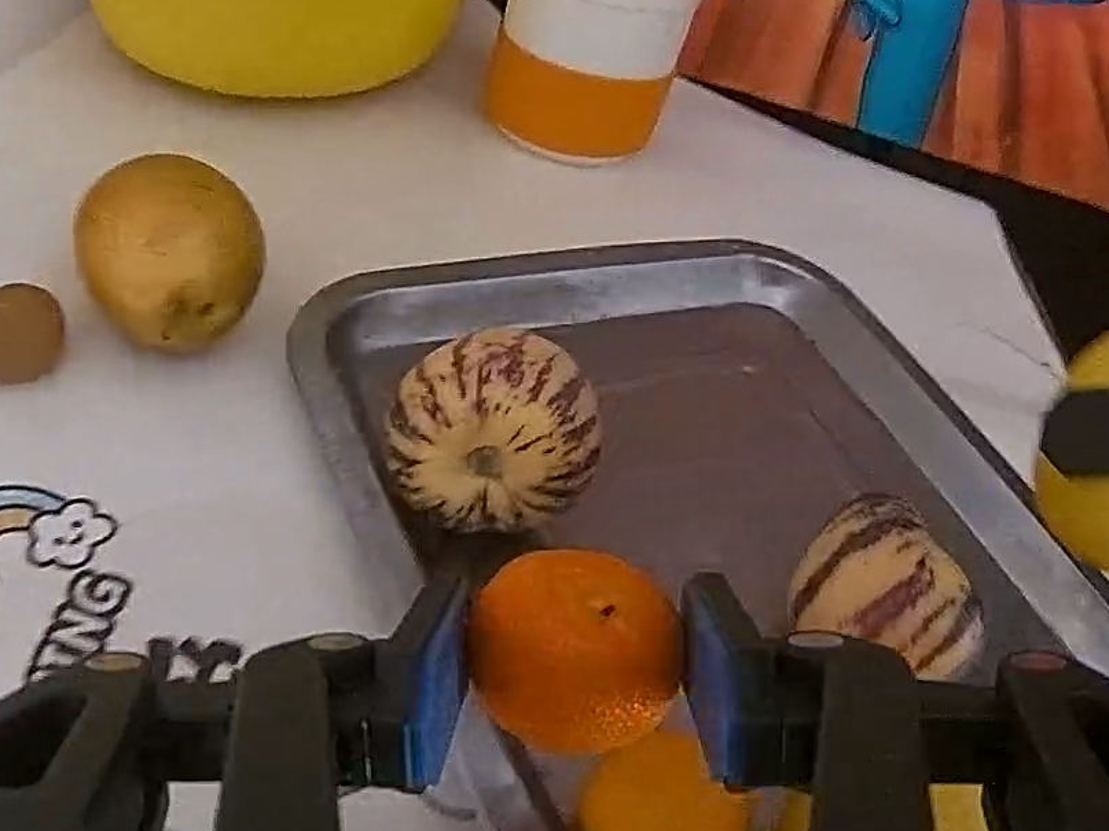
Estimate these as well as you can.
Q1. Which border of the image, left or right, is farther from the metal tray at 753,394?
A1. left

Q2. Suppose the striped fruit at 494,438 and the orange at 569,636 were shifted, keeping their distances from the camera, so it looked straight through both. Which would be in front, the orange at 569,636 or the striped fruit at 494,438?
A2. the orange

Q3. To drag the metal tray at 753,394 toward the middle of the image, which side of it do you hold, right or left?
A3. left

